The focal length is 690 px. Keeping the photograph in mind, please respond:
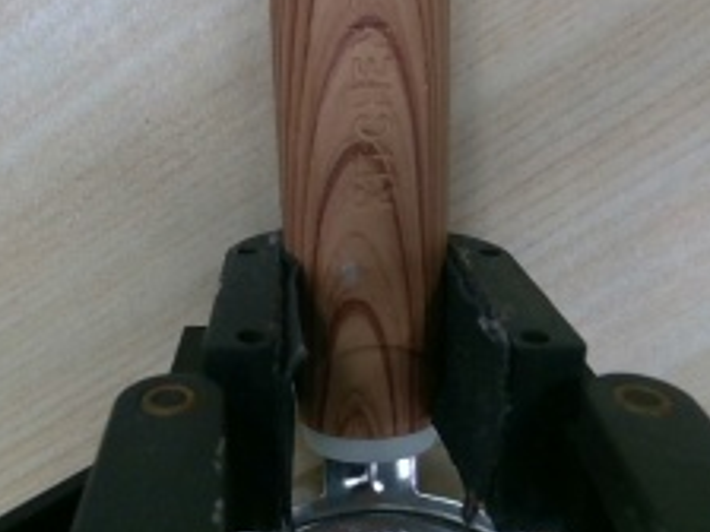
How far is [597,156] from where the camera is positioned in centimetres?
12.8

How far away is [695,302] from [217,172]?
0.096 metres

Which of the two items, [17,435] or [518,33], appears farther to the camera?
[17,435]

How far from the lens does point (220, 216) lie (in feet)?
0.427

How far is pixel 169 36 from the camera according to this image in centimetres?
11.8

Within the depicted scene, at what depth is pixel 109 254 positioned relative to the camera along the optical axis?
0.427 ft

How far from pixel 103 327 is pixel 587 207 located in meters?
0.097

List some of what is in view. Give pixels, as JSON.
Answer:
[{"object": "strainer", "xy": [359, 147]}]

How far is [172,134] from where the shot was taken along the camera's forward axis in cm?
12.4

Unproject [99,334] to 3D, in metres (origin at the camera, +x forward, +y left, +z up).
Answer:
(0.136, 0.051, -0.014)

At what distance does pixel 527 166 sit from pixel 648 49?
0.093 feet

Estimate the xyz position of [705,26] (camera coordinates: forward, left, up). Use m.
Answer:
(0.121, -0.060, 0.041)

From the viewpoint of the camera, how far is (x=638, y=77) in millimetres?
123

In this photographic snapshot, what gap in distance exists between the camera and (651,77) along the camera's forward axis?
0.124 m

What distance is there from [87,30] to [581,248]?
3.89 inches

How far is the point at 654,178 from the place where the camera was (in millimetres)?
130
